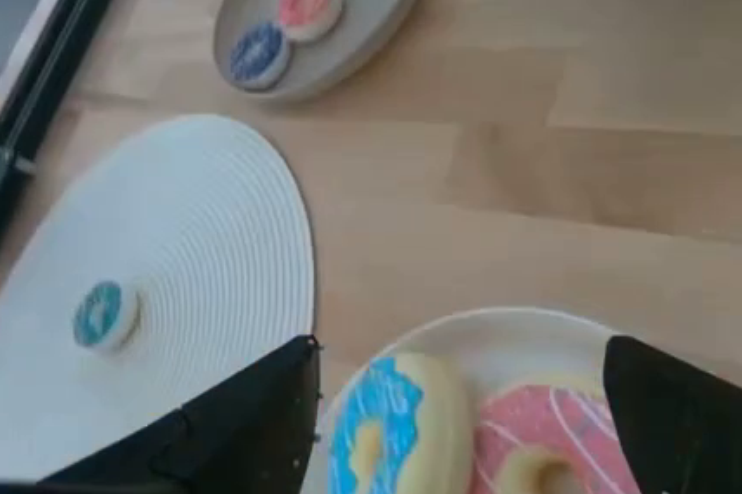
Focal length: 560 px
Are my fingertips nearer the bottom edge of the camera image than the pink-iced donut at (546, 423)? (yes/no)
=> No
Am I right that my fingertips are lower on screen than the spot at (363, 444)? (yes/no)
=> No
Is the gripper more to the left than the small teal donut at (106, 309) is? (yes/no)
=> No
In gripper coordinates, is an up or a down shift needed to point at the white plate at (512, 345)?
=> down
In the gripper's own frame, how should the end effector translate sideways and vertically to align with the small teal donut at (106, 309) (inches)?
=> left 8.9 / down 4.1
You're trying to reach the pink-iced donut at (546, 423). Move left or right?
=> right
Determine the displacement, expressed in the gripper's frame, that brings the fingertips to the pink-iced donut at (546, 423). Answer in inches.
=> right 1.3 / down 2.7 / forward 2.9
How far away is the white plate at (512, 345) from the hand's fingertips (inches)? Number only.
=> 5.1
